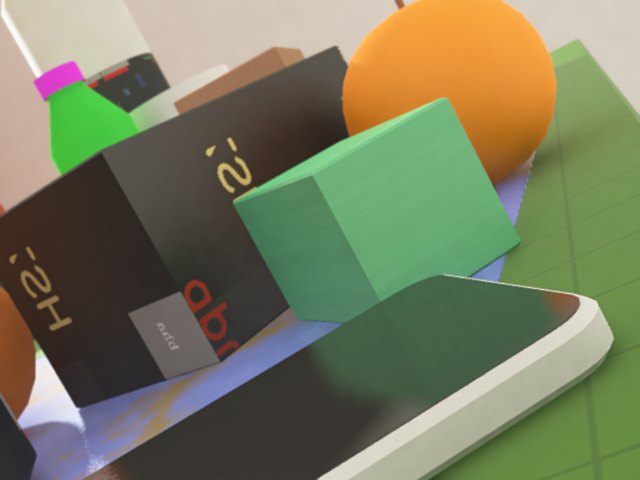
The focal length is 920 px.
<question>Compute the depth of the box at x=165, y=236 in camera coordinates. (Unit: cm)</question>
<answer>26.2 centimetres.</answer>
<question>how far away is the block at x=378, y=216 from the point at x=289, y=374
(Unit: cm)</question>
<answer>4.5 centimetres.</answer>
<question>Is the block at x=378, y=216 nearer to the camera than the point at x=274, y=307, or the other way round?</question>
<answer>The block at x=378, y=216.</answer>
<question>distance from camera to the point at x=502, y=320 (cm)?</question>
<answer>14.1 centimetres.</answer>
